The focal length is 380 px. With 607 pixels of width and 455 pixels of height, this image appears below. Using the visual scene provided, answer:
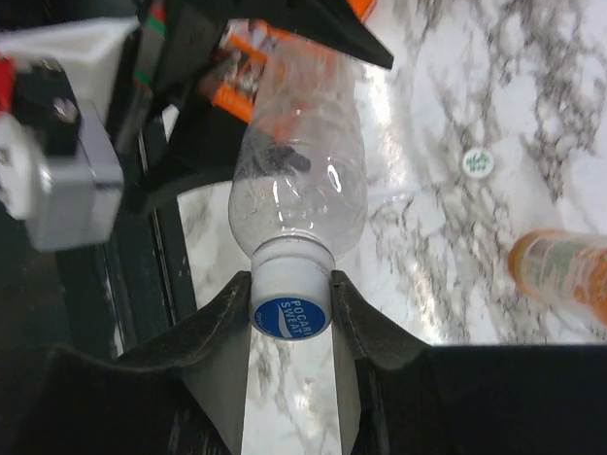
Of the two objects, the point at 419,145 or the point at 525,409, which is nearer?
the point at 525,409

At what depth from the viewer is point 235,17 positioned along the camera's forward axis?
146mm

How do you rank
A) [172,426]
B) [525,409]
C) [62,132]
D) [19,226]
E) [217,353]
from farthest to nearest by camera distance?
[19,226] → [62,132] → [217,353] → [172,426] → [525,409]

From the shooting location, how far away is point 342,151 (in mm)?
168

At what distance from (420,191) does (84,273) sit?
38.7 cm

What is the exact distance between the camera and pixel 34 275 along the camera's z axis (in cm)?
45.3

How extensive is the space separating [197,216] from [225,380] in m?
0.341

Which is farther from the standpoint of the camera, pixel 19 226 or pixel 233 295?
pixel 19 226

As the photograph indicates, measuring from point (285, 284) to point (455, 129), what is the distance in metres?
0.312

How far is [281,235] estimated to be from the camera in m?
0.142

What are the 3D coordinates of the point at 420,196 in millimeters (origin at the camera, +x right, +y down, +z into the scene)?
(116, -30, 379)

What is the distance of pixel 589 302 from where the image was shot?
0.226 meters

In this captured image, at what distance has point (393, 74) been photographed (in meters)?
0.380

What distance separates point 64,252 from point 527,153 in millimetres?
512

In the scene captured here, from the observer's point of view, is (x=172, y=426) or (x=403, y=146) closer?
(x=172, y=426)

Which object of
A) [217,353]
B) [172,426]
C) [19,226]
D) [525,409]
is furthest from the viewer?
[19,226]

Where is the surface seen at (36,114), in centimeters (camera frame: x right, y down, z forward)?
(-7.6, -3.2, 10.8)

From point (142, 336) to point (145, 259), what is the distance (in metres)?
0.089

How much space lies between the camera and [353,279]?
15.44 inches

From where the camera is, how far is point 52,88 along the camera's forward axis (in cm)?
11.5

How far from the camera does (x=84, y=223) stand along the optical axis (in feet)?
0.420

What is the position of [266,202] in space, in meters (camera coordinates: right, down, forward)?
(-0.014, -0.010, 0.148)

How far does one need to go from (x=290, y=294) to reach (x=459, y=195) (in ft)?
0.978
